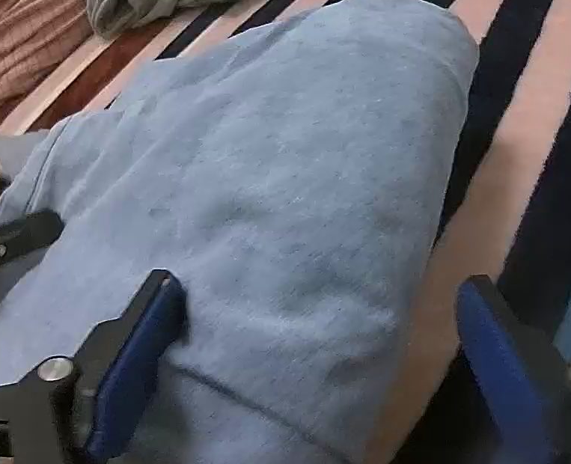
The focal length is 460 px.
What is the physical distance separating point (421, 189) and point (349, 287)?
42 mm

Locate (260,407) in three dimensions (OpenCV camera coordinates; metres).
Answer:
(-0.007, 0.044, 0.109)

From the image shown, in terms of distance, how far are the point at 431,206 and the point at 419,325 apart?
5.4cm

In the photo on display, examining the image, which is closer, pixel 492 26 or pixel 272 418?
pixel 272 418

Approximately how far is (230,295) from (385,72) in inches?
3.86

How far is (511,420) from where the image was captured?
75 mm

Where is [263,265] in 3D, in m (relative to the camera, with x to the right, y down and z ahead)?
(-0.006, 0.009, 0.127)

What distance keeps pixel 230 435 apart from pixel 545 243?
0.14 m

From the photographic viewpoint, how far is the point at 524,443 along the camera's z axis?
0.07m

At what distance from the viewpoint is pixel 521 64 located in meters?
0.22

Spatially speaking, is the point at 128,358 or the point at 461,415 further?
the point at 461,415

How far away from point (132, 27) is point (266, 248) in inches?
16.40

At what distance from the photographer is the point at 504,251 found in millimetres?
171

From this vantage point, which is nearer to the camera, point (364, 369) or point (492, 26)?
point (364, 369)

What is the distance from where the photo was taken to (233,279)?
129mm

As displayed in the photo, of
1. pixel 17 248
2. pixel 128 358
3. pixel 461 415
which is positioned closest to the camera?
pixel 128 358

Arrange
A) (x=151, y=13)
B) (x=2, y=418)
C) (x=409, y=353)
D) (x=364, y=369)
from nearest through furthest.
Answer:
(x=2, y=418), (x=364, y=369), (x=409, y=353), (x=151, y=13)

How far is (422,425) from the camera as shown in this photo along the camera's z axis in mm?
151

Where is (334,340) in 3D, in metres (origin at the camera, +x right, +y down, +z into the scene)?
(0.012, 0.028, 0.114)

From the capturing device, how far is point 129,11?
428mm

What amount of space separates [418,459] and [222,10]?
39.1 cm

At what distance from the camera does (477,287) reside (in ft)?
0.34

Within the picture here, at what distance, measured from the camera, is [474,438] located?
0.14 meters
